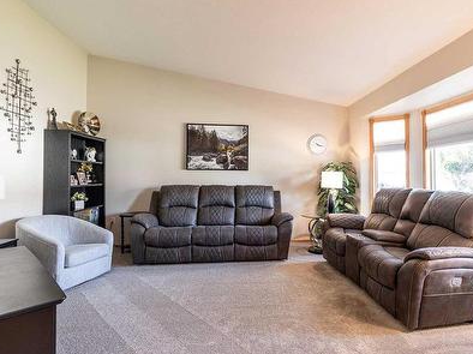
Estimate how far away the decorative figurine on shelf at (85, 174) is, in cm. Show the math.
Edge pixels: (84, 162), (84, 184)
True span ≈ 33.0 cm
Apparent span = 184 − 162 = 22 px
Focal length ≈ 270 px
Depth = focal length × true span / apparent span = 270 × 33.0 / 22 = 405.0 cm
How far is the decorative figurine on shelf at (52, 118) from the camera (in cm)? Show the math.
Edge pixels: (51, 107), (51, 129)
True span ≈ 28.2 cm
Apparent span = 129 − 107 = 22 px
Depth = focal length × true span / apparent span = 270 × 28.2 / 22 = 346.1 cm
